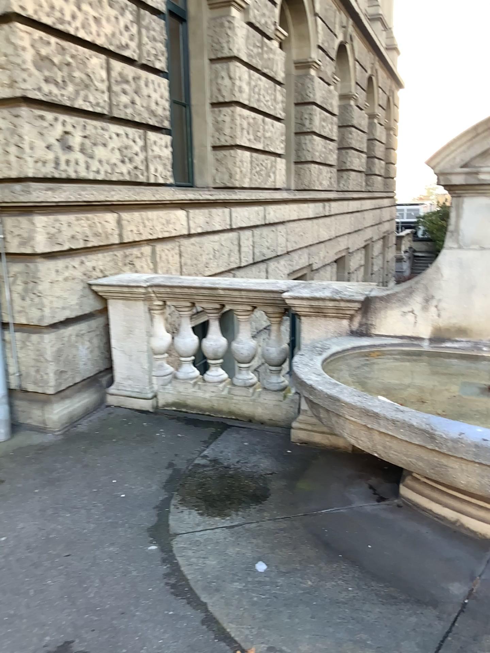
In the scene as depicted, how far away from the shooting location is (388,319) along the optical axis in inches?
134

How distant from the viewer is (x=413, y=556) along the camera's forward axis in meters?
2.53

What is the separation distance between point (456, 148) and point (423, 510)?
1925 millimetres

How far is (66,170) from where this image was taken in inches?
156

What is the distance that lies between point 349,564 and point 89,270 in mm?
2906

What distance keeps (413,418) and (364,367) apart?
157cm

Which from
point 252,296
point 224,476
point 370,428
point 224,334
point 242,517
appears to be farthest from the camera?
point 224,334

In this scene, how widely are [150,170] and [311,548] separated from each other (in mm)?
3624

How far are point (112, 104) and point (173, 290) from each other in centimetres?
166

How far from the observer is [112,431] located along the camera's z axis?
3986mm

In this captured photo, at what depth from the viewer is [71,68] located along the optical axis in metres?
3.94

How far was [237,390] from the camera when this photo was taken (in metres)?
4.14

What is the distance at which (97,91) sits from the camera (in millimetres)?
4219

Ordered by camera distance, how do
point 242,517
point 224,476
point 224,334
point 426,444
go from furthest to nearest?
point 224,334, point 224,476, point 242,517, point 426,444

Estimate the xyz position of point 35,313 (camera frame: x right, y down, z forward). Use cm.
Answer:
(-150, -4, 390)

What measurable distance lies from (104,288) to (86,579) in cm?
229

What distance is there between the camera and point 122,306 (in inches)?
167

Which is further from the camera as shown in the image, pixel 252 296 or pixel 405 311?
pixel 252 296

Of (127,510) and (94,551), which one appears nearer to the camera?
(94,551)

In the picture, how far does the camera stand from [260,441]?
3.78 m

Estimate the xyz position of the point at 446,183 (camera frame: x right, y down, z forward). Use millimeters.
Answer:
(1116, -747, 2979)

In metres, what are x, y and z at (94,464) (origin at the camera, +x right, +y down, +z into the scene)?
(-0.96, 0.93, 3.47)

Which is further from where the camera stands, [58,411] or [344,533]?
[58,411]
